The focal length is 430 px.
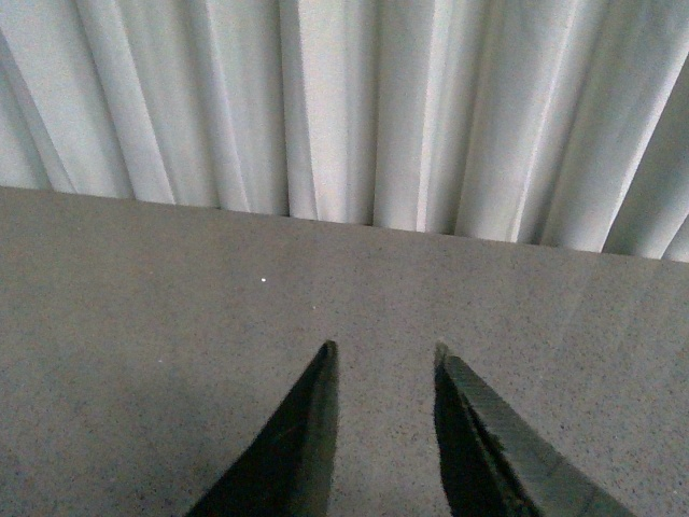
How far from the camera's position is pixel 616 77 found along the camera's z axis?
0.48m

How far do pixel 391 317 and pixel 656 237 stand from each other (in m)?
0.40

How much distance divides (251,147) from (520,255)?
43.1 cm

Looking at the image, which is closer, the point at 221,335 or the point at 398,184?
the point at 221,335

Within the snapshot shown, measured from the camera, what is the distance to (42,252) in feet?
2.04

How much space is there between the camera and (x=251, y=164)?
65.9 centimetres

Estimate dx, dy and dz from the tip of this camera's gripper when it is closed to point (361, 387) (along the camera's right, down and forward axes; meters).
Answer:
(0.008, 0.097, 0.314)

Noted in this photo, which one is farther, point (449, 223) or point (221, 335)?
point (449, 223)

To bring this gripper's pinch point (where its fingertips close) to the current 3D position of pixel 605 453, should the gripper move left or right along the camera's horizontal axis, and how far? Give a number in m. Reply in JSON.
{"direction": "right", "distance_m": 0.210}

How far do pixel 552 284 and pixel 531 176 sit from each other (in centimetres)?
15.1

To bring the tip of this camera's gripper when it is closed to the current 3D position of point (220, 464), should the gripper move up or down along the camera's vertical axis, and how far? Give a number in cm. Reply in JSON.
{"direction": "down", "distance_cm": 14.0}

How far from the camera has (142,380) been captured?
1.377ft

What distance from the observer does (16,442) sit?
36.1 centimetres

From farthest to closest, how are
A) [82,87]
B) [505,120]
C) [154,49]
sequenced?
[82,87]
[154,49]
[505,120]

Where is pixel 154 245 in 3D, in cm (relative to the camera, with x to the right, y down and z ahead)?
(-28.6, -3.0, 64.5)

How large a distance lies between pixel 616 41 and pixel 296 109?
382mm

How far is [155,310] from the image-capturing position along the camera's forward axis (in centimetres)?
51.1

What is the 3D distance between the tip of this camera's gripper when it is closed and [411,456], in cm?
29.0

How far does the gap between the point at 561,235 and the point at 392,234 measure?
0.25 meters

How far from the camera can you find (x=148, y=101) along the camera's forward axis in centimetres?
62.4

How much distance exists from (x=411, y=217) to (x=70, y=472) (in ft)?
1.65

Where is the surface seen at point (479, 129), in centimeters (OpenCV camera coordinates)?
(17.8, -17.8, 56.3)

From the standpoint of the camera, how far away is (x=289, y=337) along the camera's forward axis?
474 mm

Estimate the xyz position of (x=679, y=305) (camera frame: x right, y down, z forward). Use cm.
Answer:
(42.1, 5.1, 53.3)

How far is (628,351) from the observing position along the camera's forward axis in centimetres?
46.1

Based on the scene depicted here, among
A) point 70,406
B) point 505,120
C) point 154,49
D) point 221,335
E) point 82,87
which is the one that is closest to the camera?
point 70,406

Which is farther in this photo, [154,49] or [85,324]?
[154,49]
